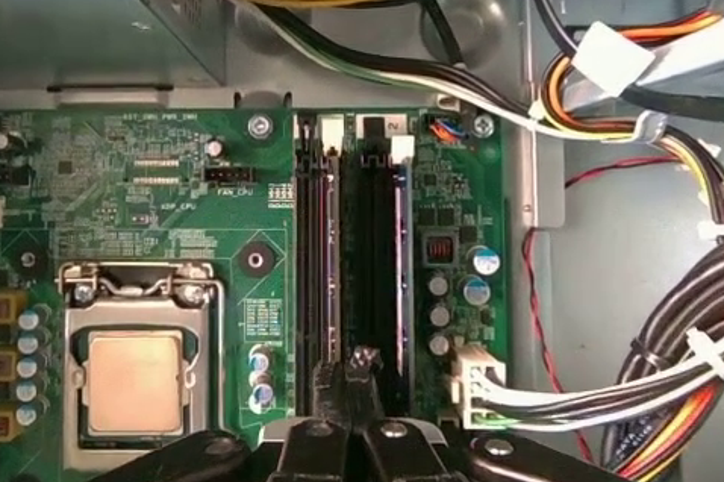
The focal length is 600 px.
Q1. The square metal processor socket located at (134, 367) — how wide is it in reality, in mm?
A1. 30 millimetres

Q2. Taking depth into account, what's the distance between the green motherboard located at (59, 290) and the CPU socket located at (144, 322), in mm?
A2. 29 millimetres

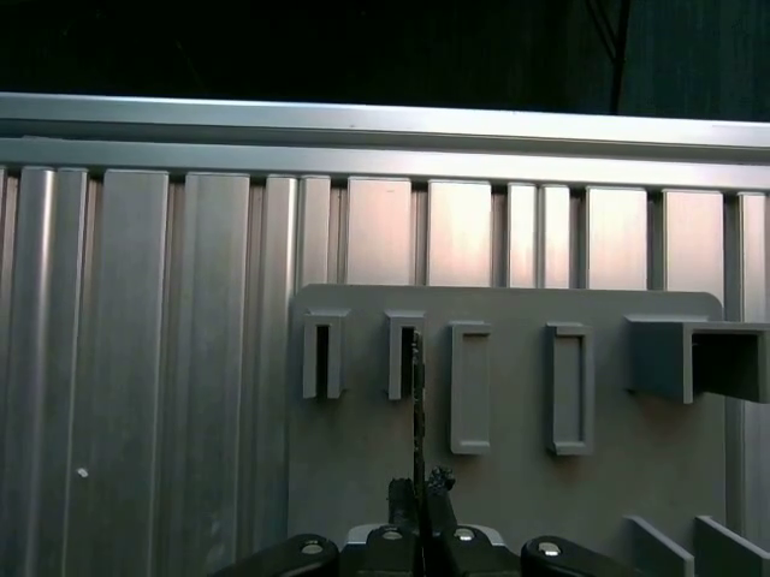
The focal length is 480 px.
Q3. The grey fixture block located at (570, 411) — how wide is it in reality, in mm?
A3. 20 millimetres

